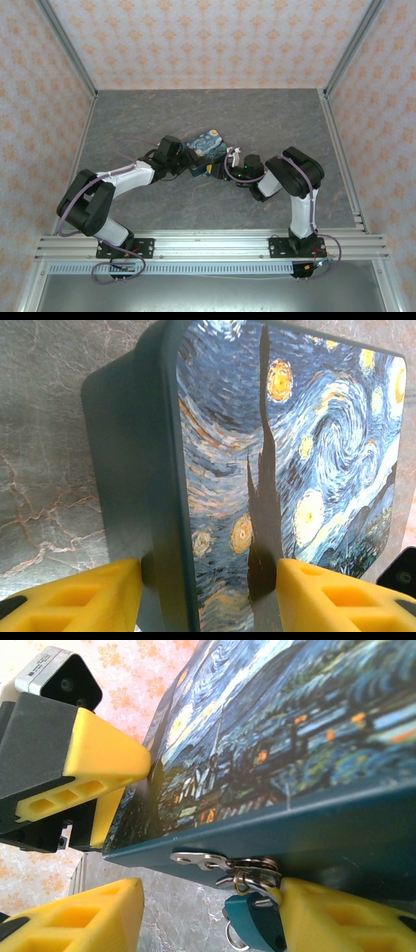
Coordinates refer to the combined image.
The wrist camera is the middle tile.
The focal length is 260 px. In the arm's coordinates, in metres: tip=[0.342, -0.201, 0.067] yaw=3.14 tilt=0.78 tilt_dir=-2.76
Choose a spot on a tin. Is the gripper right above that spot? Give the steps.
Tin: pixel (292, 450)
Where the gripper would land: (208, 571)
Offset right in the picture ≈ 0.022 m
Offset up in the picture ≈ 0.043 m
Picture right, in the arm's axes = (cos(yaw), sin(yaw)) = (cos(3.14), sin(3.14)) = (-1.000, 0.002)
Picture up, in the arm's axes = (-sin(yaw), cos(yaw)) = (-0.002, -1.000)
Move = offset right × picture right + offset up × picture up = 0.022 × (-1.000, 0.002) + 0.043 × (-0.002, -1.000) = (-0.022, -0.043) m
Goal = tip + move = (0.342, -0.201) + (-0.022, -0.043) = (0.320, -0.244) m
Distance to move = √((-0.022)² + (-0.043)²) = 0.048 m
Lined up (within 0.02 m)? 0.048 ≥ 0.02, so no
